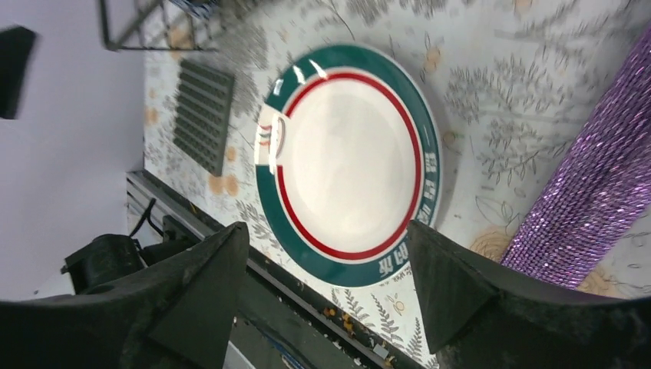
The green-rimmed plate at pixel column 348, row 155 is located fifteen centimetres from the end effector's fingertips.
